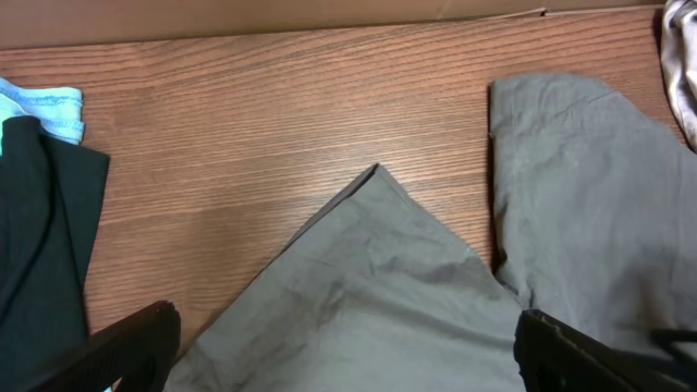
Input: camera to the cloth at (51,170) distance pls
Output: From the lens, the cloth at (51,170) is about 28.9 cm away.
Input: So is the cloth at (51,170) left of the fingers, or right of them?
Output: Aligning the TCP with the cloth at (51,170) requires a shift to the left.
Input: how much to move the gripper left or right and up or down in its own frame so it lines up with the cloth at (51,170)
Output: Aligning the claw with the cloth at (51,170) in the end effector's frame takes 24.6 cm left and 3.5 cm down.
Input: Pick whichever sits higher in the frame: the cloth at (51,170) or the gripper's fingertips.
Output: The cloth at (51,170) is higher in the frame.
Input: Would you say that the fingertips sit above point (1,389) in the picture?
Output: Yes.
